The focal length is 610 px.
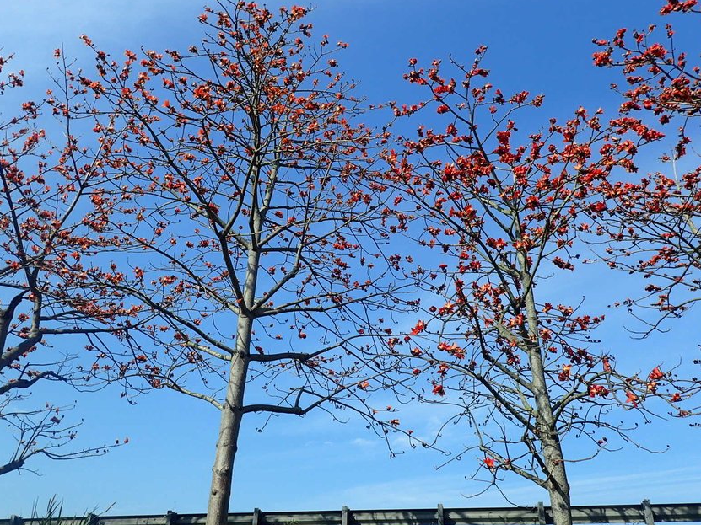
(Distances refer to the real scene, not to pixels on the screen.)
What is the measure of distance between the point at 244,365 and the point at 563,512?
6157 mm

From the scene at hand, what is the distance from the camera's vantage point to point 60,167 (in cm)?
1233

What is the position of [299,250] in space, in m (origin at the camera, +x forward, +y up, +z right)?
(12.15, 0.24, -1.04)

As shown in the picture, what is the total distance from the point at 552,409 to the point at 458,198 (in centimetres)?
347

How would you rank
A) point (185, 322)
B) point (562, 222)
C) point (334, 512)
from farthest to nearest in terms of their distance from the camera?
point (334, 512) > point (185, 322) > point (562, 222)

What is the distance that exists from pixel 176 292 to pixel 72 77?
4836mm

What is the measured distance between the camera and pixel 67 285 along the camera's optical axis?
1233 cm

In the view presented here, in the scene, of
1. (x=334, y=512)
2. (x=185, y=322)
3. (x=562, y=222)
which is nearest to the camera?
(x=562, y=222)

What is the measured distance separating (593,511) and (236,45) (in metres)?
11.7

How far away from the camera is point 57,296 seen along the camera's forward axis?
40.3 ft

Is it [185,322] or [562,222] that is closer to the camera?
[562,222]

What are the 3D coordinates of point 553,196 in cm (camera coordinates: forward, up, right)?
(840, 90, 277)

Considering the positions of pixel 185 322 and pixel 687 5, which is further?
pixel 185 322

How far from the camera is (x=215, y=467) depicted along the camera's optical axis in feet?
35.8

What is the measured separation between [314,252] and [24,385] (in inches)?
272

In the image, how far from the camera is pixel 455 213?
362 inches

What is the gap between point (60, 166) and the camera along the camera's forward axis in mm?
12341

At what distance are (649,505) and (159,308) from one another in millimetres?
10621

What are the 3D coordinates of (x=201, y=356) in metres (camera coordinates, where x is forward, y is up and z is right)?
(12.95, -2.05, -3.23)

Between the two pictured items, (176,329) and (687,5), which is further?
(176,329)

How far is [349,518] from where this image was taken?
1374cm

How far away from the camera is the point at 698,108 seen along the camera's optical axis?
29.4 feet

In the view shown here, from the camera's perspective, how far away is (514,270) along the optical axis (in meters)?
9.72
